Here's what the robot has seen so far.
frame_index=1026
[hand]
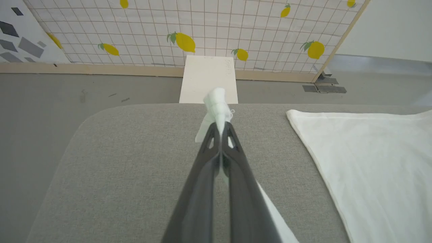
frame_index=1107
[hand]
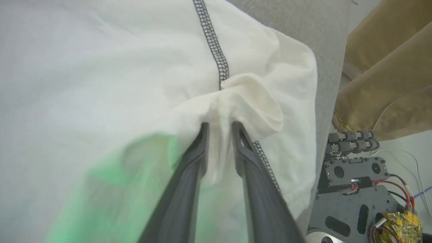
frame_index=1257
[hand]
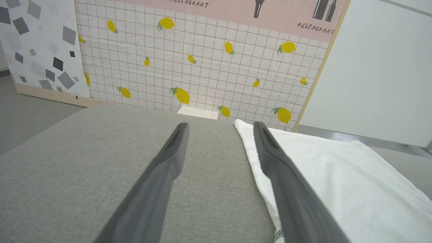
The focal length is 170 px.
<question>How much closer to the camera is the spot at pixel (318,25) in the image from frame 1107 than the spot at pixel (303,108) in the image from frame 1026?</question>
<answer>161 mm</answer>
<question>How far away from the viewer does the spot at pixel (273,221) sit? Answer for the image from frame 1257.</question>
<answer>Approximately 216 mm</answer>
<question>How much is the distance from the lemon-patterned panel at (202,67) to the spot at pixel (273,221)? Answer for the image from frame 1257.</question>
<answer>Approximately 777 mm</answer>
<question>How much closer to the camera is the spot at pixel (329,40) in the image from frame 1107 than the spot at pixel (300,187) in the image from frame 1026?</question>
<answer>59 mm</answer>
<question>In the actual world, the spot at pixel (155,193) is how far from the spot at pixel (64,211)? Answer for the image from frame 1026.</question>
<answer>Approximately 132 mm</answer>
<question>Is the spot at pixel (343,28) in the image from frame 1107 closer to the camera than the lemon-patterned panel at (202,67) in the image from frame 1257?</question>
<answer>Yes</answer>
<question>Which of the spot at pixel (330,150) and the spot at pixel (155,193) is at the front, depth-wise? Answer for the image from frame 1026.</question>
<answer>The spot at pixel (155,193)</answer>
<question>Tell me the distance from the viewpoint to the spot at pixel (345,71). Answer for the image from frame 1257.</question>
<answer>Approximately 967 mm</answer>
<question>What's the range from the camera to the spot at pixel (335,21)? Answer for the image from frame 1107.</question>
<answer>Approximately 192 mm</answer>
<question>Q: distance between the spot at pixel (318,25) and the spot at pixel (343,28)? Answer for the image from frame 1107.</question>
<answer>Approximately 39 mm</answer>
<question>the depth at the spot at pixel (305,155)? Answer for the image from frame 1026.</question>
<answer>Approximately 276 mm</answer>
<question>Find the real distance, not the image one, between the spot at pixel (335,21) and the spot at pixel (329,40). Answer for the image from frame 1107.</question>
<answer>Approximately 30 mm</answer>
